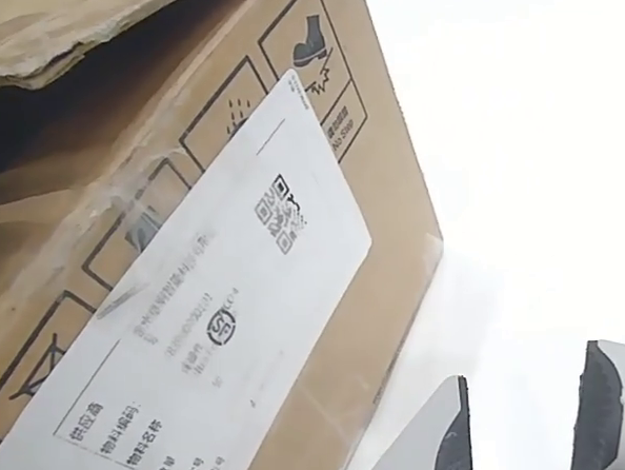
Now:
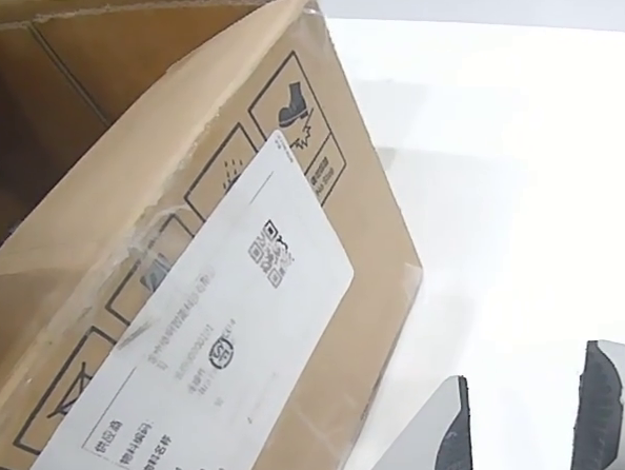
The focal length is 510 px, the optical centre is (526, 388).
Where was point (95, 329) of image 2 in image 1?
[69, 294]
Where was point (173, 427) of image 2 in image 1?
[163, 410]
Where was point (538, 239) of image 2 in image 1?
[564, 216]
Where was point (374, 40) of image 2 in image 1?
out of view
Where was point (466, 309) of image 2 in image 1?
[485, 288]
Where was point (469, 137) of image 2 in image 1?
[492, 103]
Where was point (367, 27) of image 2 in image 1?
out of view
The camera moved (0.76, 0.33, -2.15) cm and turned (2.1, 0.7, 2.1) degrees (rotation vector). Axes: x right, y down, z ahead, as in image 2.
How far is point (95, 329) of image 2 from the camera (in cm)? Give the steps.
Same point in image 1: (69, 294)
Lens distortion: too large to triangulate
Depth ≈ 13.2 cm
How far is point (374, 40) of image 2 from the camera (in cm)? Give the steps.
Same point in image 1: out of view, so can't triangulate
Depth ≈ 43.8 cm
